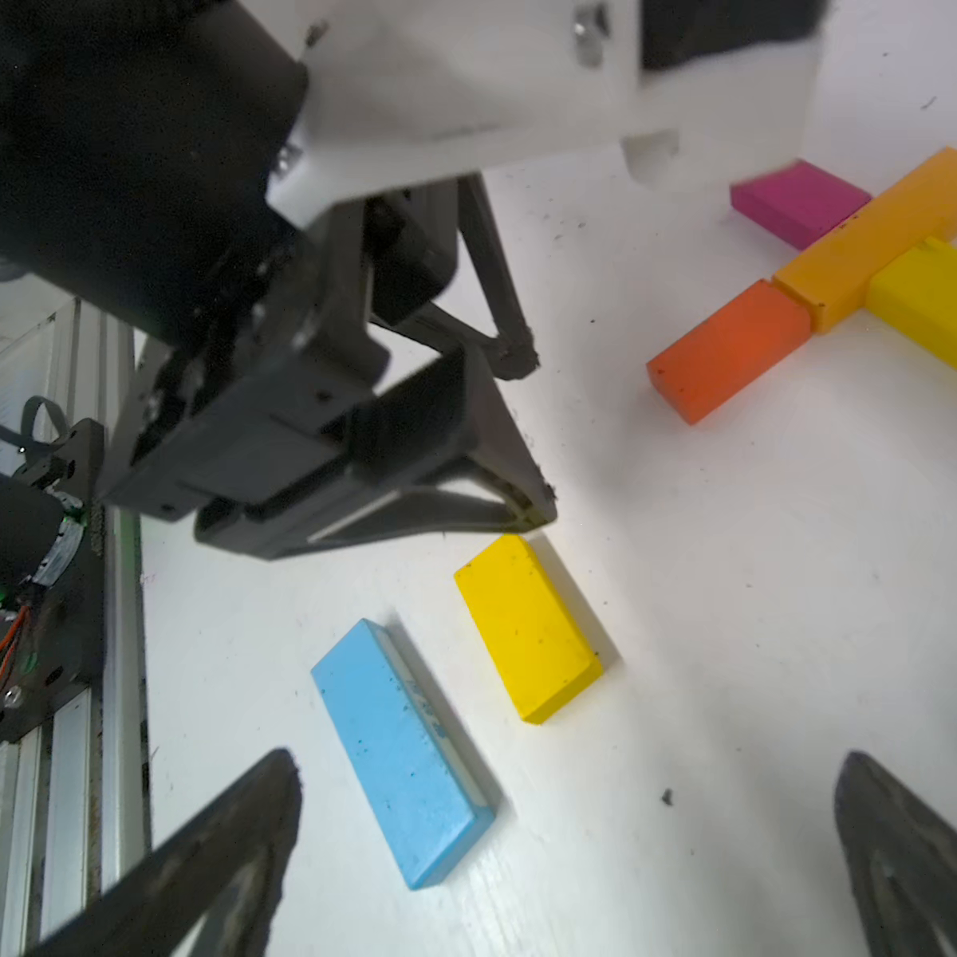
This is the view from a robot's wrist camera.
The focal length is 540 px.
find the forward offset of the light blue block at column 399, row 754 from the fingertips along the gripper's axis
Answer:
Estimated 61 millimeters.
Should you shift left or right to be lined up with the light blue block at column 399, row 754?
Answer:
It's left for the light blue block at column 399, row 754.
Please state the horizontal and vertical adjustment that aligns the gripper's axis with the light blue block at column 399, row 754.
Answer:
It's 54 millimeters left and 74 millimeters down in the gripper's frame.
